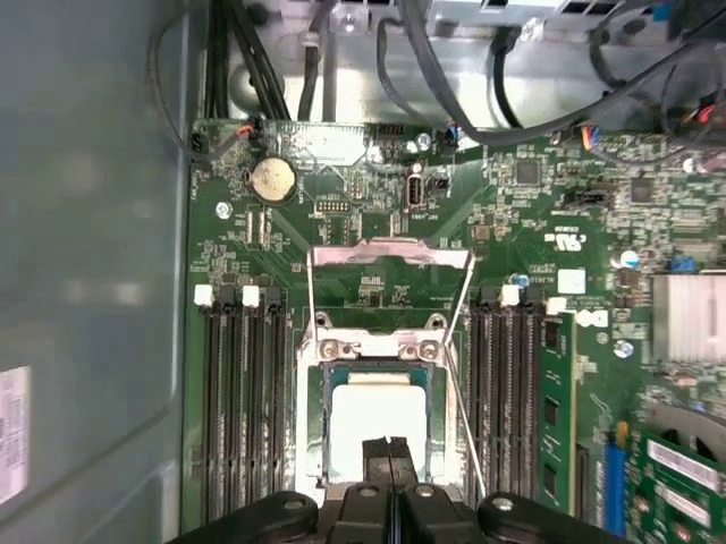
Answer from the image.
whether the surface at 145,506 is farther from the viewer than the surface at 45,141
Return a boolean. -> true
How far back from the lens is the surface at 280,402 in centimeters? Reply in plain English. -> The distance from the camera to the surface at 280,402 comes out to 20.8 centimeters.
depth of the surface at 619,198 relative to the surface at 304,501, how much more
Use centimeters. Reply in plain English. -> The surface at 619,198 sits deeper in the scene than the surface at 304,501, by 11.9 centimeters.
